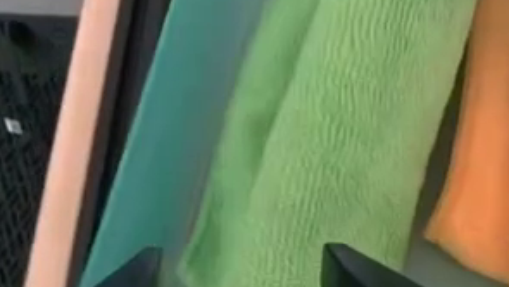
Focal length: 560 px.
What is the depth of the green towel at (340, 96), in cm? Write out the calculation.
True size ≈ 6.4 cm
Endpoints: (243, 68), (436, 125)
Size in the image = √((436 − 243)² + (125 − 68)²) = 201 px
Distance = focal length × true size / size in the image = 560 × 6.4 / 201 = 17.8 cm
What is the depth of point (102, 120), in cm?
20.4
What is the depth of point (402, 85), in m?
0.168
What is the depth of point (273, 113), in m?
0.175
